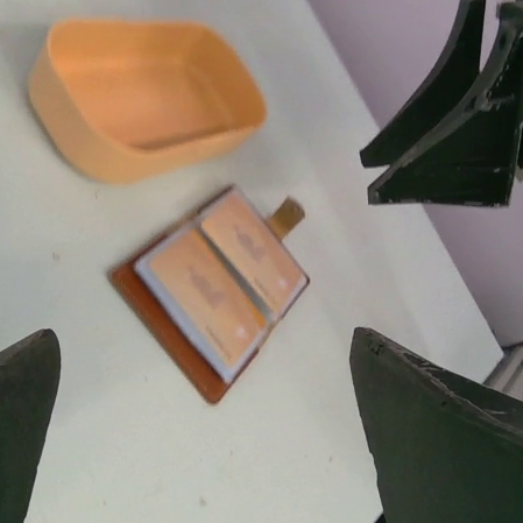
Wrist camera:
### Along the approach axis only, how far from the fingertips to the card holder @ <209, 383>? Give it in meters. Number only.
0.067

